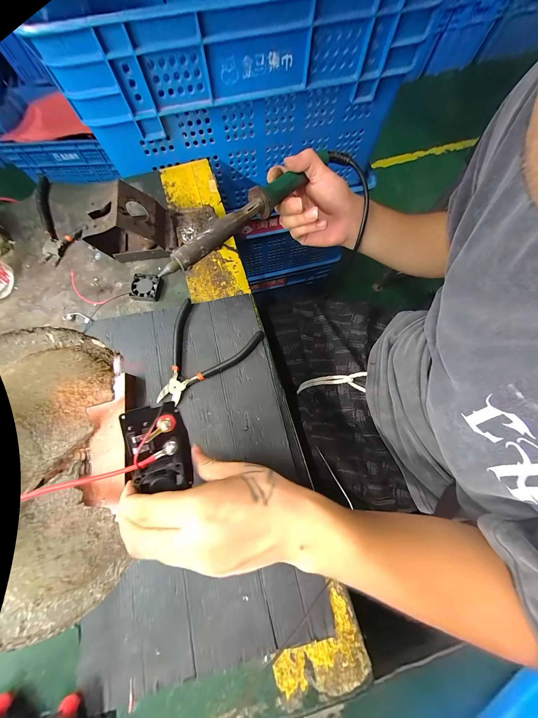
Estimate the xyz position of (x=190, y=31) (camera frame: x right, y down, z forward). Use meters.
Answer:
(-0.099, -0.415, 0.293)

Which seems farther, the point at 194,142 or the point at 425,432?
the point at 194,142

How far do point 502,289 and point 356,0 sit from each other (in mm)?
441

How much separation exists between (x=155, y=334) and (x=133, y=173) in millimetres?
356

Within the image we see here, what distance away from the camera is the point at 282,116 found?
41.0cm

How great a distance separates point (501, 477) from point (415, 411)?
0.470ft

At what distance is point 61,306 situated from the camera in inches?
13.83

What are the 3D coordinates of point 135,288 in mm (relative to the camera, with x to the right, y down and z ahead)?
(-201, -105, 350)

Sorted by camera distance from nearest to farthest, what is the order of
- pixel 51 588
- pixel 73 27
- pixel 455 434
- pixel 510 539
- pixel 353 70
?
pixel 51 588 < pixel 510 539 < pixel 455 434 < pixel 73 27 < pixel 353 70

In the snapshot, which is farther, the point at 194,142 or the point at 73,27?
the point at 194,142

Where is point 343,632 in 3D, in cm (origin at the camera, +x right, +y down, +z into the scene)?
(7.8, 28.7, 24.4)

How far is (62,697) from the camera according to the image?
22.4 cm

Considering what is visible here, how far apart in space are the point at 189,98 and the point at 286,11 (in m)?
0.164

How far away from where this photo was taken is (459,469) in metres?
0.253

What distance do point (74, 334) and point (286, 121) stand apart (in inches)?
19.80

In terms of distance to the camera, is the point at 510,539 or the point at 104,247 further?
the point at 104,247

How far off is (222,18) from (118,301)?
0.387m

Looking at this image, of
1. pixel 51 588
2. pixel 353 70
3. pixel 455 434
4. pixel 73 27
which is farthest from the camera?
pixel 353 70

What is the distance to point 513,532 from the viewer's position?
18.4 cm

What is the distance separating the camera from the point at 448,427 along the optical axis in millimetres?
241

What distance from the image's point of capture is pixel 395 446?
0.348 m

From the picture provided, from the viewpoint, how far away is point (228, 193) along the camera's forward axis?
52.4 centimetres

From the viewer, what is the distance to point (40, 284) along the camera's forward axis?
1.185 ft
